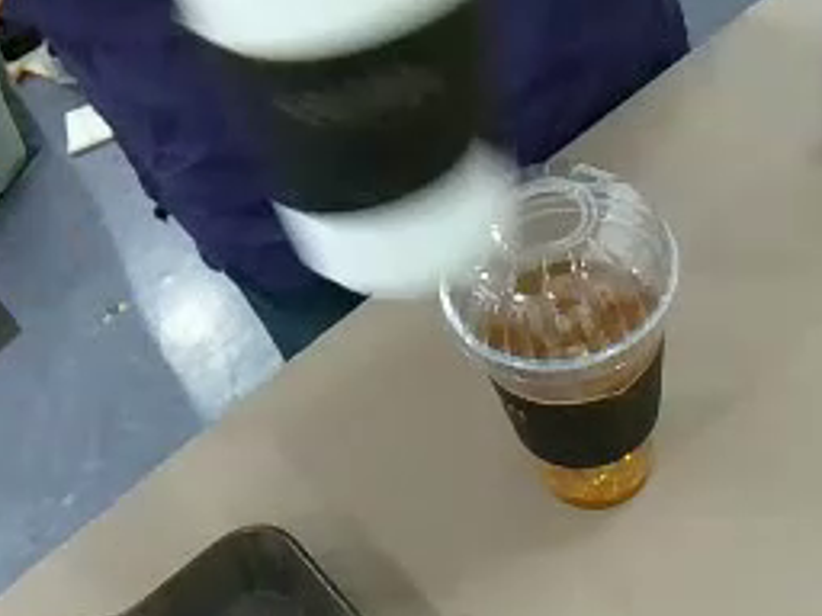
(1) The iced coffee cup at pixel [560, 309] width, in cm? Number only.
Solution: 8.0
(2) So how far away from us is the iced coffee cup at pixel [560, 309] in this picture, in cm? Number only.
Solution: 43.5
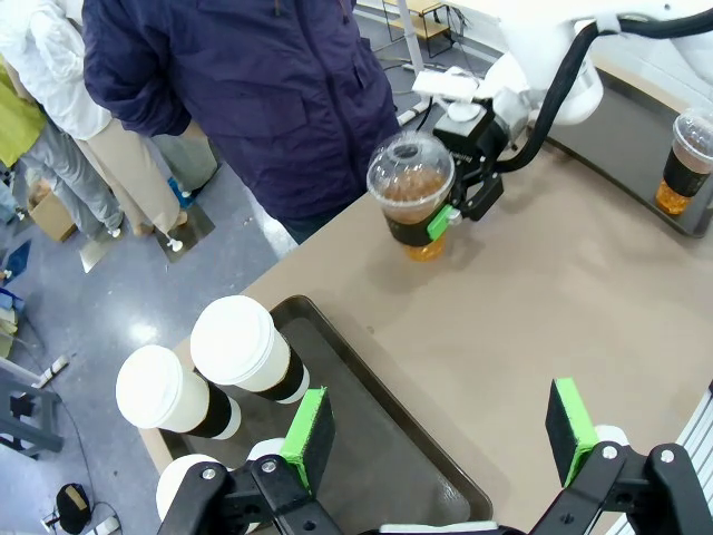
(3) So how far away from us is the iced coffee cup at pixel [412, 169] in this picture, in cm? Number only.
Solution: 40.8
